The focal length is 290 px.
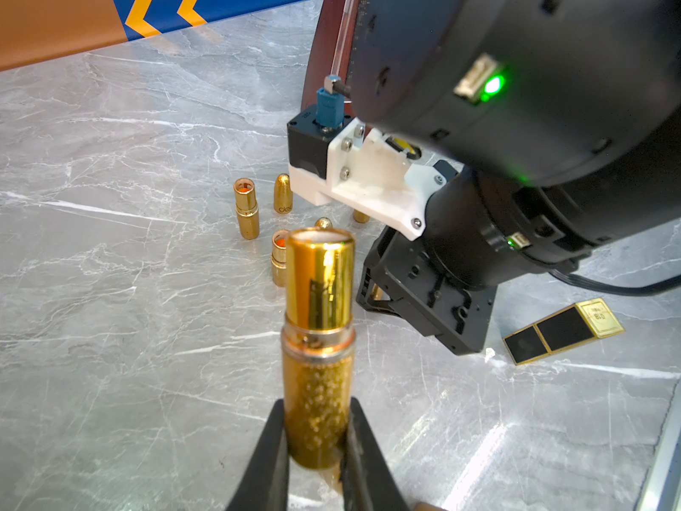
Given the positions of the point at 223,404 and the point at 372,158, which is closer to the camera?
the point at 372,158

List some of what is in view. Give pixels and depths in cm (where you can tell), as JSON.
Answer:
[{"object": "worktop", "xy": [72, 310], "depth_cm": 20.6}, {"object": "loose cap", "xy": [282, 193]}, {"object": "black-and-gold lipstick", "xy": [563, 329], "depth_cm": 21.1}, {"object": "open lipstick", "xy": [246, 208], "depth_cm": 23.0}]

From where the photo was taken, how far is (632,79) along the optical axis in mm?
61

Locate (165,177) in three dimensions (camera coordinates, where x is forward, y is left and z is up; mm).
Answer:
(282, 182, 76)

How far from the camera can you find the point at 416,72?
0.064m

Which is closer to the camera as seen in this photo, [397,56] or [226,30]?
[397,56]

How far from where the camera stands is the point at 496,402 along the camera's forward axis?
0.774 ft

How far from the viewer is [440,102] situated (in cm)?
6.4

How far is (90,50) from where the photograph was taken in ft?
1.275

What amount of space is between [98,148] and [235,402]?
28.8 cm

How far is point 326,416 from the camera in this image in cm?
7.2

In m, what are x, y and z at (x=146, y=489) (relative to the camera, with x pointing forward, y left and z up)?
(0.169, 0.119, -0.134)

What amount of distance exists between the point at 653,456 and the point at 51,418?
43.1cm

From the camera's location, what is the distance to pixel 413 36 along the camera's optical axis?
2.65 inches

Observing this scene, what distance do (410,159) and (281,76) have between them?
13.11 inches

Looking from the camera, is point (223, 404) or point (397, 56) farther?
point (223, 404)

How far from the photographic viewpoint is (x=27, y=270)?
0.214 metres
